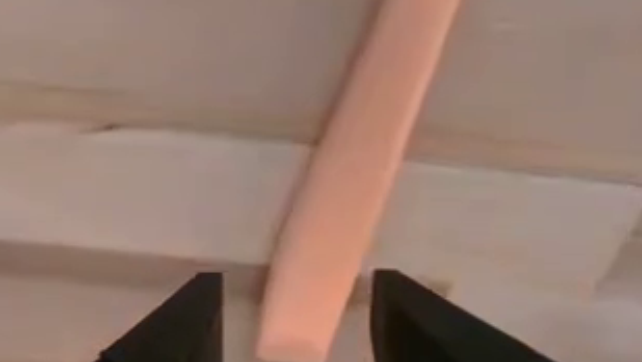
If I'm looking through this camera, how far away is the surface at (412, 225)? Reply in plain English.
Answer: That's 17.5 cm.
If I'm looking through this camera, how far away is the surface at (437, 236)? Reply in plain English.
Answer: That's 17.8 cm.
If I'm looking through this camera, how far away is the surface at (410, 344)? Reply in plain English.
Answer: That's 8.8 cm.
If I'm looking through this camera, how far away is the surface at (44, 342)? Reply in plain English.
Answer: That's 18.4 cm.
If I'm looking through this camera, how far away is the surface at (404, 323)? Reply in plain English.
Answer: That's 9.0 cm.
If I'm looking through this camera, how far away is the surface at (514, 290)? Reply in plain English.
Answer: That's 19.2 cm.
